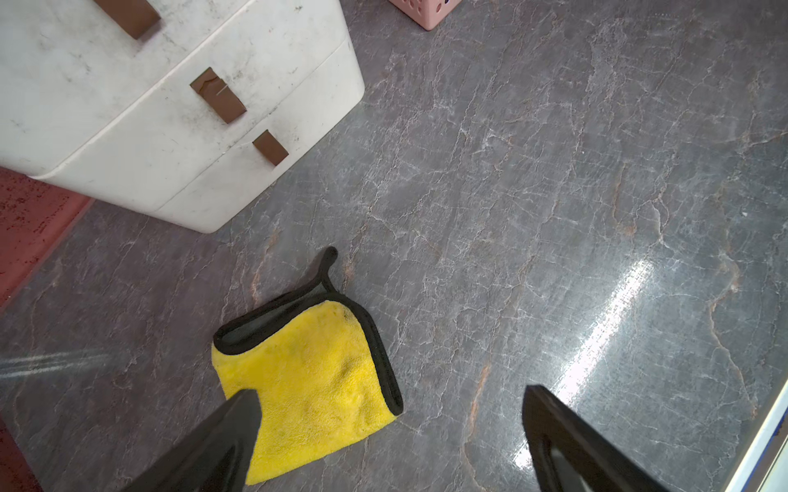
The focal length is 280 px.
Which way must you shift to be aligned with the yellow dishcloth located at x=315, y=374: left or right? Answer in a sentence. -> The yellow dishcloth located at x=315, y=374 lies to the gripper's left.
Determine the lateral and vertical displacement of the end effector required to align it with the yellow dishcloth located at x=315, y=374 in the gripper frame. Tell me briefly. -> Move 7 cm to the left and 14 cm down.
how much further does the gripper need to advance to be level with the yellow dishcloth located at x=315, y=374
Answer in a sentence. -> Depth-wise, along the approach, the yellow dishcloth located at x=315, y=374 lies in front of the fingers by 12 cm.
